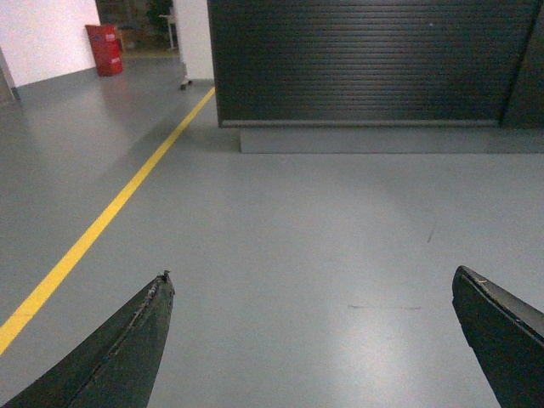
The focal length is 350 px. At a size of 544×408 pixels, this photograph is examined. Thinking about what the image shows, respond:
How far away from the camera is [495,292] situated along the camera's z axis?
0.273ft

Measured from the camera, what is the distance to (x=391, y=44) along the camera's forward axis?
1512mm

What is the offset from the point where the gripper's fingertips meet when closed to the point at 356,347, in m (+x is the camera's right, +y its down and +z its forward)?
(0.163, 0.281, 0.667)

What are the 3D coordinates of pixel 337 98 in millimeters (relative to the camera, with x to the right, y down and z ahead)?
(274, -542, 1625)

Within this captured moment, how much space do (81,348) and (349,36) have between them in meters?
1.675

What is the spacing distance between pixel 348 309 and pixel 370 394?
21.0 cm

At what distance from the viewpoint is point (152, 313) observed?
85 mm

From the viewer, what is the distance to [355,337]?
787 millimetres

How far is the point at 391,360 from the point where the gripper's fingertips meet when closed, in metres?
0.740

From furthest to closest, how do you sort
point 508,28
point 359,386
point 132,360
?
point 508,28 > point 359,386 > point 132,360

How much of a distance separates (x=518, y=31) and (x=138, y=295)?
1.913 m

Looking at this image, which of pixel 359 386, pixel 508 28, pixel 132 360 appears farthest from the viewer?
pixel 508 28

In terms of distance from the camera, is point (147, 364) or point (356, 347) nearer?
point (147, 364)

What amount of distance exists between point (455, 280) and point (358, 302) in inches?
31.81

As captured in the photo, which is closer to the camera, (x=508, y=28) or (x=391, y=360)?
(x=391, y=360)

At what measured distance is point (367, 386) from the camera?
0.692m

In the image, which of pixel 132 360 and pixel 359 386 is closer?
pixel 132 360

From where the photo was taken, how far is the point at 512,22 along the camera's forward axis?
1.451m

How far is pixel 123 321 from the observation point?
78mm

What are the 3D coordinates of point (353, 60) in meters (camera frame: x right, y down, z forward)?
(0.331, -0.686, 1.546)

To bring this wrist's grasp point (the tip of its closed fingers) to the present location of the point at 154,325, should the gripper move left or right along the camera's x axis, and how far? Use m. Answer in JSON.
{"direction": "left", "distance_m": 0.041}

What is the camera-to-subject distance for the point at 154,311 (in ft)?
0.284

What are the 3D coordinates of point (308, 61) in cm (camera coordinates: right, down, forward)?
(12.8, -68.6, 155.5)

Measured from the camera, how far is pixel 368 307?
85.2 centimetres

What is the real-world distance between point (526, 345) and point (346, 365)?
0.730 meters

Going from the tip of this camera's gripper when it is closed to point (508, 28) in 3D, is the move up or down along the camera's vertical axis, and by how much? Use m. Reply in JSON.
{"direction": "up", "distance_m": 0.812}

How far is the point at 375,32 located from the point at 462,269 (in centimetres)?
165.2
